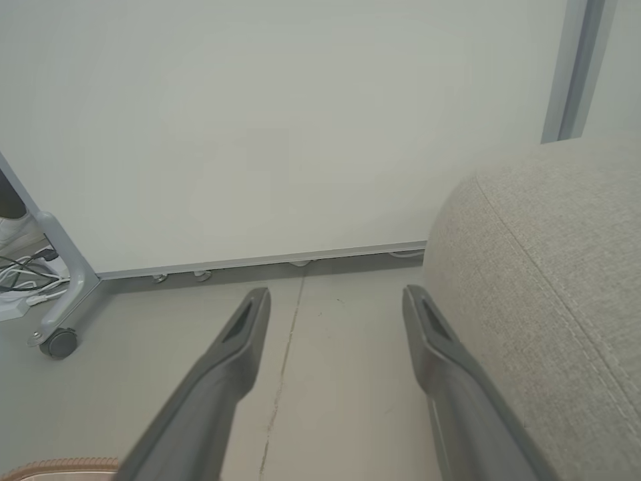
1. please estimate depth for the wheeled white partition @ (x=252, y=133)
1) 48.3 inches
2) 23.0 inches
2)
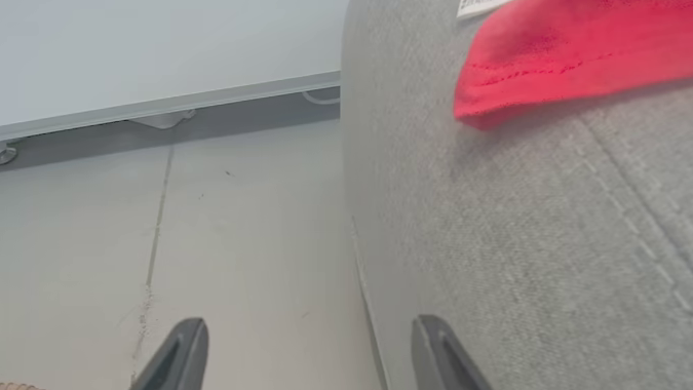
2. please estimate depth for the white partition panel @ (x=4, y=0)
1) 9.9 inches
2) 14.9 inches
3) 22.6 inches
3)
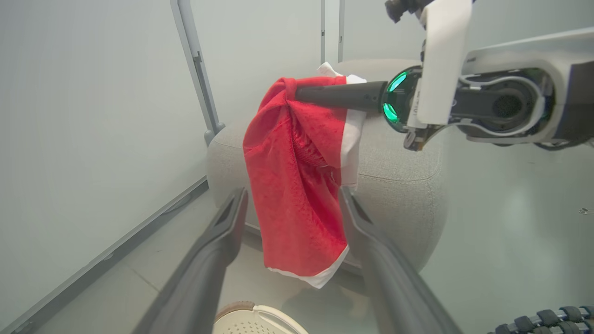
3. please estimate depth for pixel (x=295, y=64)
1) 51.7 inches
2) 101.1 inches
1)
